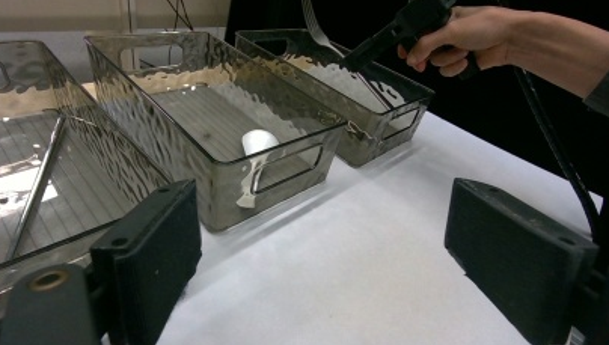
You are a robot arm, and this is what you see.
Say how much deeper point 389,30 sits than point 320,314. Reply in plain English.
Just about 12.4 cm.

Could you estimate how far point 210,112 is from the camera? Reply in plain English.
The depth is 42.0 cm.

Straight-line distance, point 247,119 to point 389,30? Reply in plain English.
It's about 20.0 cm.

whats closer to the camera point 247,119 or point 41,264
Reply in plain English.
It's point 41,264.

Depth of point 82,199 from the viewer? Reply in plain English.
Roughly 26.3 cm.

